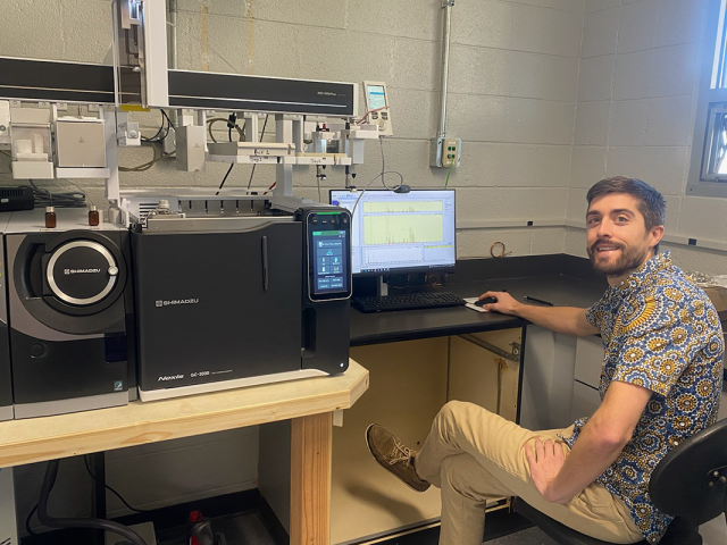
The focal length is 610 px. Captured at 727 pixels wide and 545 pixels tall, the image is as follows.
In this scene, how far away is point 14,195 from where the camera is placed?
1669 millimetres

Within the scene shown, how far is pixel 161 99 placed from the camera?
1188 millimetres

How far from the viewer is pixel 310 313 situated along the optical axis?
1.40 metres

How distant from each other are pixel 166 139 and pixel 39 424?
1154 mm

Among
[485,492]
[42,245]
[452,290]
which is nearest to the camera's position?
[42,245]

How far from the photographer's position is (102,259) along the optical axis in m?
1.20

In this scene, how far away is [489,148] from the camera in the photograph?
8.85ft

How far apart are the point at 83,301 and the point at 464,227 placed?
1.82 m

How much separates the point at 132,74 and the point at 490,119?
1809 millimetres

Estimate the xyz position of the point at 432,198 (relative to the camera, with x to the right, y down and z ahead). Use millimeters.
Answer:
(267, -289, 2355)

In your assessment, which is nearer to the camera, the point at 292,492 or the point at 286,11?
the point at 292,492

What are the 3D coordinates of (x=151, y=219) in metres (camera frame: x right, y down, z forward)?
(-0.42, -0.11, 1.21)

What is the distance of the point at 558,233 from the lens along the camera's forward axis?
295 cm

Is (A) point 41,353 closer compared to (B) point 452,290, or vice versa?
(A) point 41,353

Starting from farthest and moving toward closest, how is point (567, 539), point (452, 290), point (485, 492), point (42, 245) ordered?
point (452, 290) > point (485, 492) > point (567, 539) > point (42, 245)

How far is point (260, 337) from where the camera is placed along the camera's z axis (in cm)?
133

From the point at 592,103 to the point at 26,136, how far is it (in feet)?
7.84

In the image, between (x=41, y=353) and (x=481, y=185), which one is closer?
(x=41, y=353)

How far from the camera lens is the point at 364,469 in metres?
2.49

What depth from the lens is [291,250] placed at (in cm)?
133

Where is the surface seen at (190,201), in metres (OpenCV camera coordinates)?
(-0.42, -0.17, 1.49)

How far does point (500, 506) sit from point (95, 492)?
55.3 inches

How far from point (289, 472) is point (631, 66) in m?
2.19
